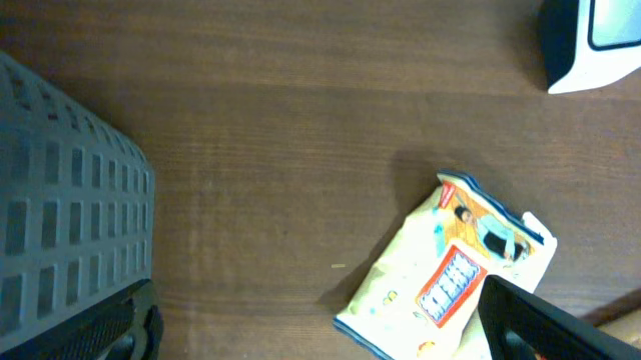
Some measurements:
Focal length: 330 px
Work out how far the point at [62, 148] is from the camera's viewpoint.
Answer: 204 millimeters
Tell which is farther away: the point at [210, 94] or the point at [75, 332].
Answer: the point at [210, 94]
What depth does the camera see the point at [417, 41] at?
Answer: 407 millimeters
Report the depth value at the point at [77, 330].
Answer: 69 millimeters
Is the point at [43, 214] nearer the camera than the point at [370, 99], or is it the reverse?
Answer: the point at [43, 214]
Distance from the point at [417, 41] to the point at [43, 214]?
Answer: 407 millimeters
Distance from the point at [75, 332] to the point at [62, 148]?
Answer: 184 millimeters
